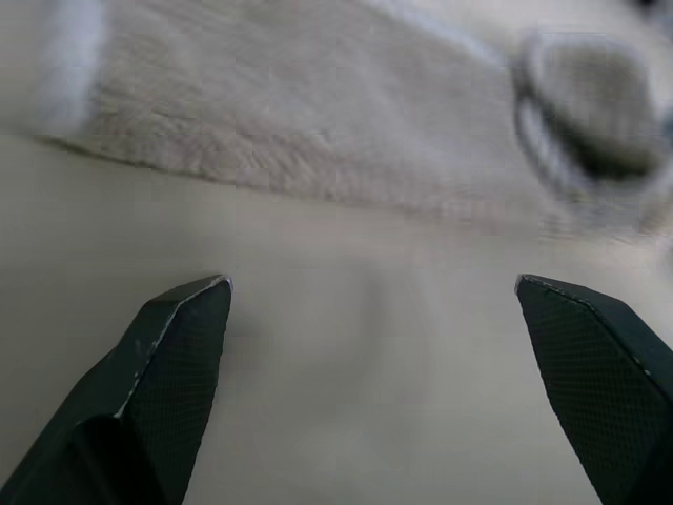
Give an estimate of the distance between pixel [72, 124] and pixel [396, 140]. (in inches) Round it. Straight line: 4 in.
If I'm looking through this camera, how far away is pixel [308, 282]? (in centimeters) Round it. Roughly 11 cm from the viewpoint.
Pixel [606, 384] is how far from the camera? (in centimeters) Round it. Close to 7 cm.
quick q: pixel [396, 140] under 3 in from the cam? no
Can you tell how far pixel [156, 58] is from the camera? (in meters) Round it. Depth: 0.11 m.
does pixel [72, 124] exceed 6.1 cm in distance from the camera yes
